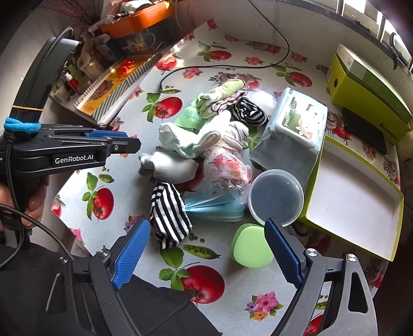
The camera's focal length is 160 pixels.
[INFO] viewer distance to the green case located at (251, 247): 6.2 inches.
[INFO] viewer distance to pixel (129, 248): 3.1 inches.
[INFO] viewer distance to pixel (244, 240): 6.4 inches.
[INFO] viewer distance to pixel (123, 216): 10.3 inches.
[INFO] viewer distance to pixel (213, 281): 7.9 inches.
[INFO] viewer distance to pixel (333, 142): 8.3 inches.
